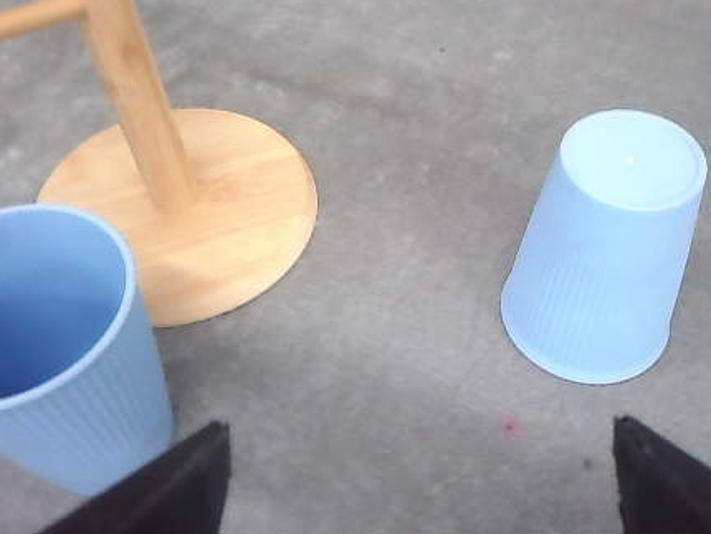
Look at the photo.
Can you see whether the upright cup at (x=20, y=343) or pixel (x=200, y=210) is farther from the camera?
Pixel (x=200, y=210).

In this image, which is closer: pixel (x=708, y=66) or pixel (x=551, y=475)?
Pixel (x=551, y=475).

Depth to the inverted cup at (x=607, y=260), please.
About 290 millimeters.

how far between pixel (x=708, y=66) and the upright cup at (x=20, y=343)
About 432 millimeters.

Need depth of pixel (x=267, y=255) from the camera.
About 390 millimeters.

How much distance lies between pixel (x=267, y=255) and pixel (x=481, y=164), point to point?
About 139 millimeters.

How far is pixel (x=481, y=164) from me, looking through this camera?
About 435 millimeters.

